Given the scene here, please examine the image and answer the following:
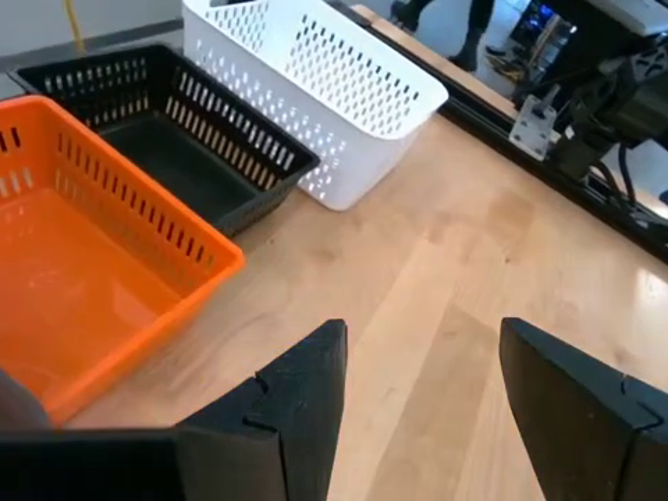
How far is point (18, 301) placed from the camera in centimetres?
24.6

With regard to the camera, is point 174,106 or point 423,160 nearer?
point 174,106

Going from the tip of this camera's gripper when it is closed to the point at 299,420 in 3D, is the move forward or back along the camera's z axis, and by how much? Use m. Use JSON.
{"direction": "back", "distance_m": 0.041}

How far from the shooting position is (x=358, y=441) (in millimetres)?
255

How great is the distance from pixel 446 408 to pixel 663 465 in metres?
0.25

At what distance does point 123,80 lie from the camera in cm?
33.7

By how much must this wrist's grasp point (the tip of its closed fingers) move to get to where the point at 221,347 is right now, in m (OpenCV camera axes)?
(-0.085, 0.036, 0.159)

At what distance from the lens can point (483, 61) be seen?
3.16 metres

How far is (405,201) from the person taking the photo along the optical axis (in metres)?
0.42

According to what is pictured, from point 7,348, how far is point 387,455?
201 millimetres

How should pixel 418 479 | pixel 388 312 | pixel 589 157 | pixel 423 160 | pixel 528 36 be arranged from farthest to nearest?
pixel 528 36 > pixel 589 157 > pixel 423 160 > pixel 388 312 > pixel 418 479

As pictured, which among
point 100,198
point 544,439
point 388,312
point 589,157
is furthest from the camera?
point 589,157

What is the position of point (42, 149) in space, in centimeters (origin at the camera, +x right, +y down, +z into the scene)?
(-16.7, -5.8, 27.7)

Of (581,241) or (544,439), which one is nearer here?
(544,439)

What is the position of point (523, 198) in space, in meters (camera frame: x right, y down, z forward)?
(0.220, -0.060, 0.502)

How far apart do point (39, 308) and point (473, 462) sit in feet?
0.85

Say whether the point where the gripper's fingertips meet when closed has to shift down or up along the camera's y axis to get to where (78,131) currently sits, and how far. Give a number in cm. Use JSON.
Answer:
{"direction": "up", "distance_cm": 8.5}

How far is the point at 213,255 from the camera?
24.6cm

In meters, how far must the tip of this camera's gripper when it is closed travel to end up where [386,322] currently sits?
0.21

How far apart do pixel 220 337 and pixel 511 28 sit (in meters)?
4.08

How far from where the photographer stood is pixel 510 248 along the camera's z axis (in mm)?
429

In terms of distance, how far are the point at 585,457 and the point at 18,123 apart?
0.992 ft

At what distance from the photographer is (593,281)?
44.2 centimetres

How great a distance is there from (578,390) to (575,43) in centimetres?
97.5

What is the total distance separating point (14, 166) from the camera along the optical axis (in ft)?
0.89

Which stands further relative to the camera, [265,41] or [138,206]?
[265,41]

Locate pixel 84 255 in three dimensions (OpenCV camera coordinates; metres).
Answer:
(-0.143, 0.003, 0.273)
